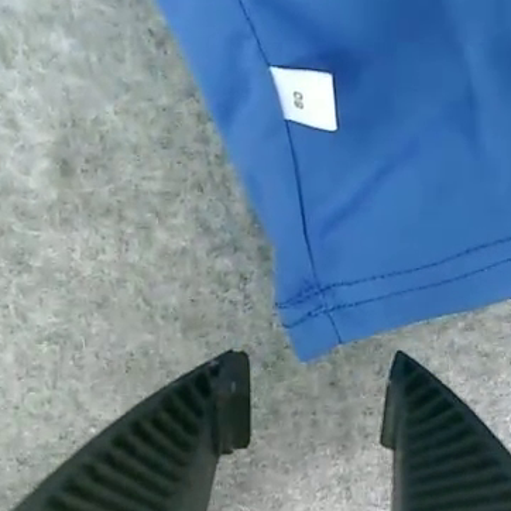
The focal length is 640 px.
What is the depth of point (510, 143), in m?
0.164
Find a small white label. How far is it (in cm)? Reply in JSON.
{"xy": [304, 91], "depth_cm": 15.3}
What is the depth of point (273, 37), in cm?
14.9
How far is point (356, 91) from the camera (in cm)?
15.6
